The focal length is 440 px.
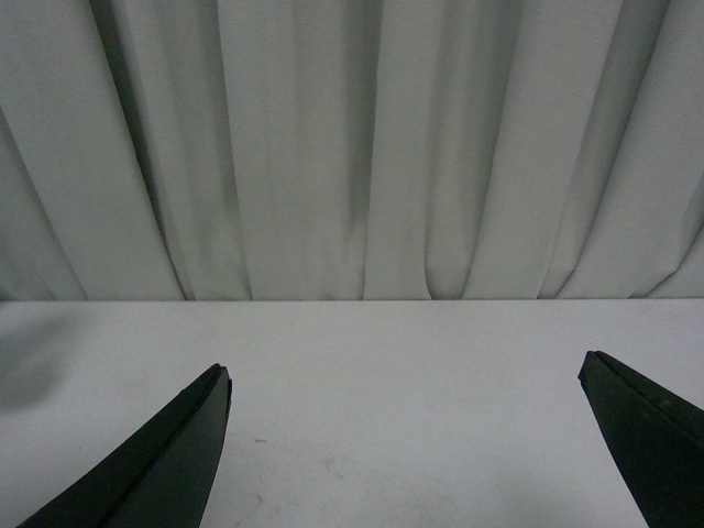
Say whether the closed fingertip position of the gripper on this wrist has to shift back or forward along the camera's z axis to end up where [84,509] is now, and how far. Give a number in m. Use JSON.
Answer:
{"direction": "back", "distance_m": 0.037}

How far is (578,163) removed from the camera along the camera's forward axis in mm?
443

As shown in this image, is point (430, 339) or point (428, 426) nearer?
point (428, 426)

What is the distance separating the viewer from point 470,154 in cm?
44.4

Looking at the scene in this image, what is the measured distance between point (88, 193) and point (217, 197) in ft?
0.441

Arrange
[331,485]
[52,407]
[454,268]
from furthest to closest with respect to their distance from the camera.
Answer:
1. [454,268]
2. [52,407]
3. [331,485]

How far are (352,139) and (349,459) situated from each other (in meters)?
0.301

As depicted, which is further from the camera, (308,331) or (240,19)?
(308,331)

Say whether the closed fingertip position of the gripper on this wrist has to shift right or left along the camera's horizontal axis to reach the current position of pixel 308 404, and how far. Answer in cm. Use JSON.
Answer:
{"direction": "left", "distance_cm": 5.0}

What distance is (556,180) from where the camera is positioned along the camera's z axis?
43.7 cm

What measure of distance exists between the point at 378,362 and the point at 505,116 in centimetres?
27.4

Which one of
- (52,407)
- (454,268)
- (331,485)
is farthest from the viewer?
(454,268)

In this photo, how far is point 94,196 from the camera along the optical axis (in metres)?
0.467

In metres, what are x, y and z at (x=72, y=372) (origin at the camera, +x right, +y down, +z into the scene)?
(-0.297, 0.109, 0.460)

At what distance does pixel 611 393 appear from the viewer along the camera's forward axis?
0.287 feet

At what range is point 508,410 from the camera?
16.16 inches

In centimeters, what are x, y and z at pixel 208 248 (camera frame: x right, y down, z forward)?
(-17.1, -2.5, 52.1)

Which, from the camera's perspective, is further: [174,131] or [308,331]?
[308,331]

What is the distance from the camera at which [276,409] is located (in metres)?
0.415

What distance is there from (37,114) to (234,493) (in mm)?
393

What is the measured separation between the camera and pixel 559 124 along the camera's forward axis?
404 mm

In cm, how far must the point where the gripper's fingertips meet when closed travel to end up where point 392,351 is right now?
39.1

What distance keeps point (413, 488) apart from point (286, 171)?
315 mm

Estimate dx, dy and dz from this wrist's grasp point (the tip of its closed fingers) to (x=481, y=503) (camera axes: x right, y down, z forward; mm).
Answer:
(91, 158, 234)

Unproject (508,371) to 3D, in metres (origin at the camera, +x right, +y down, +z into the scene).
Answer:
(0.163, 0.106, 0.456)

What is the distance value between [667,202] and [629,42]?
169mm

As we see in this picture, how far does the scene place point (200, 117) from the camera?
0.430m
